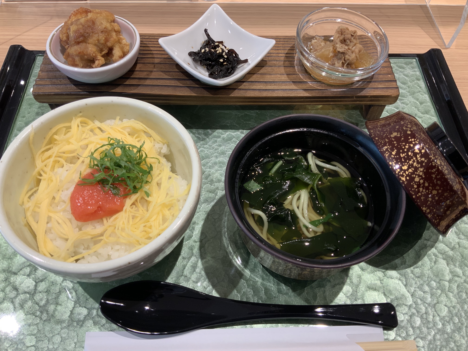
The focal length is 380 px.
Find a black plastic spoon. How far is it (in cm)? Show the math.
Location: (216, 311)
Edges: (99, 306), (394, 315)
Size in the image = sqrt((394 - 99)^2 + (315 - 306)^2) = 295 px
Physical size: about 18.8 cm
Distance = focal length * physical size / size in the image = 380 * 18.8 / 295 = 24.2 cm
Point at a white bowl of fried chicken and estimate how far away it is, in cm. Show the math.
Location: (93, 46)
Edges: (46, 47), (139, 45)
Size in the image = sqrt((139 - 46)^2 + (47 - 45)^2) = 93 px
Physical size: about 7.6 cm
Distance = focal length * physical size / size in the image = 380 * 7.6 / 93 = 31.1 cm
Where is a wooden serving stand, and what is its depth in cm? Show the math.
Location: (245, 90)
Edges: (38, 79), (397, 87)
Size in the image = sqrt((397 - 38)^2 + (87 - 79)^2) = 359 px
Physical size: about 30.2 cm
Distance = focal length * physical size / size in the image = 380 * 30.2 / 359 = 32.0 cm
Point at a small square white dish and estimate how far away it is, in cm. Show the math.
Location: (220, 33)
Edges: (159, 43), (271, 47)
Size in the image = sqrt((271 - 159)^2 + (47 - 43)^2) = 112 px
Physical size: about 10.1 cm
Distance = focal length * physical size / size in the image = 380 * 10.1 / 112 = 34.3 cm
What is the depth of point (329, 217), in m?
0.254
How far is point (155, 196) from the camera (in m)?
0.240
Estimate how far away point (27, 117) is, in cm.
33.1
